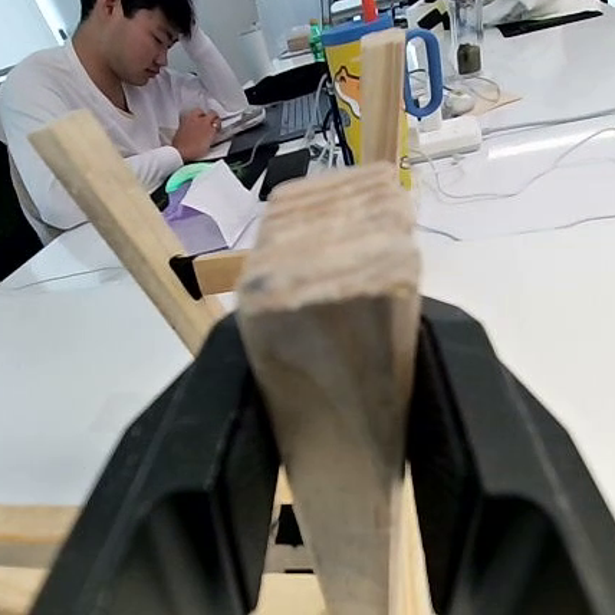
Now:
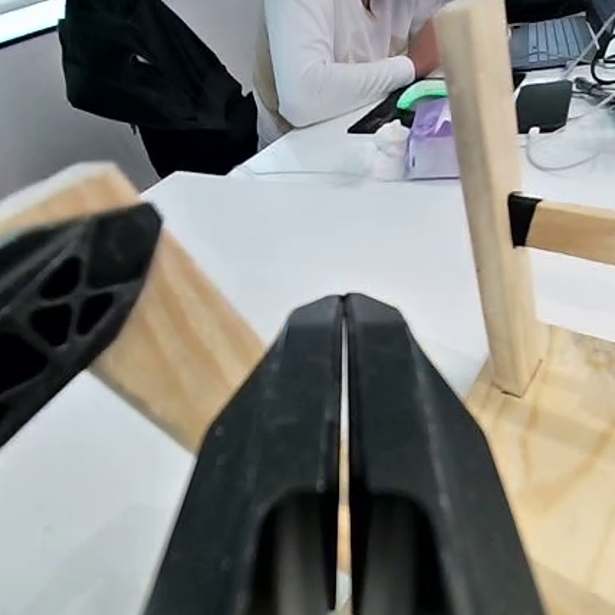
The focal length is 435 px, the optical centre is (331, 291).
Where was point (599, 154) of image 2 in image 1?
hidden
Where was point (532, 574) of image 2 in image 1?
on the gripper
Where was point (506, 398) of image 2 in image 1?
hidden
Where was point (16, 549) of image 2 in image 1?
out of view
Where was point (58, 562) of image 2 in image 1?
out of view
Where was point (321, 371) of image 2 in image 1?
on the gripper
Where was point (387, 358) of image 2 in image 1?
on the gripper
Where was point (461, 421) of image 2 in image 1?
on the gripper
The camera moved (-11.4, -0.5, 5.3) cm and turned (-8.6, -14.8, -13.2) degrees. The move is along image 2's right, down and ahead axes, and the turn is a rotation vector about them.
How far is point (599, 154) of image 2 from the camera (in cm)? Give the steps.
Same point in image 1: hidden, so can't triangulate
Depth ~ 46.9 cm
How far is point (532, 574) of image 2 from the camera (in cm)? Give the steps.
Same point in image 1: it moves with the camera, so can't triangulate
Depth ~ 4.9 cm
